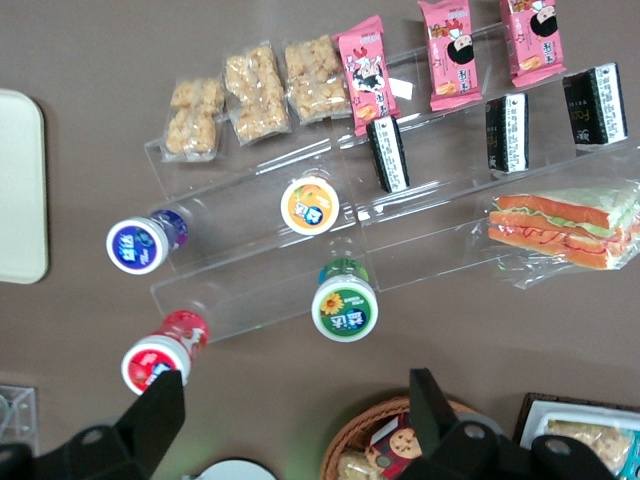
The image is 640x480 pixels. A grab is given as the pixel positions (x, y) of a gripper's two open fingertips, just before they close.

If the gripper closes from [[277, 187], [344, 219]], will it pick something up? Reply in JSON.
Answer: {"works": true}

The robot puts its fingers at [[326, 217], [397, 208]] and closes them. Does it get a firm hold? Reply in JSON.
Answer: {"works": false, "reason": "finger_hits_object"}

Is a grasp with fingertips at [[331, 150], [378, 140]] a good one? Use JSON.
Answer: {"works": false, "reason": "finger_hits_object"}

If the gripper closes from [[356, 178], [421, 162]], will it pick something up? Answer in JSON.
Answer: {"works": true}

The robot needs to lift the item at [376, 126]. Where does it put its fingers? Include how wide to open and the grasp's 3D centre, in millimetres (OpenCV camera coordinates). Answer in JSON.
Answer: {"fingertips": [[362, 162], [409, 148]], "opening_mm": 51, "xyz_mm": [65, -90, 408]}

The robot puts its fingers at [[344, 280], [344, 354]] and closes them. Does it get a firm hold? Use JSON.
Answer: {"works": false, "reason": "finger_hits_object"}

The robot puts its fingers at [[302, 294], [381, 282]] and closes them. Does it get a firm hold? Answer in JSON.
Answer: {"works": true}

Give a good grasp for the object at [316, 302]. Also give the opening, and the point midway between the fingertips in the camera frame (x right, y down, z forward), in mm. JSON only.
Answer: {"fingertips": [[302, 302], [386, 296]], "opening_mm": 76, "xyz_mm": [18, 53, 350]}

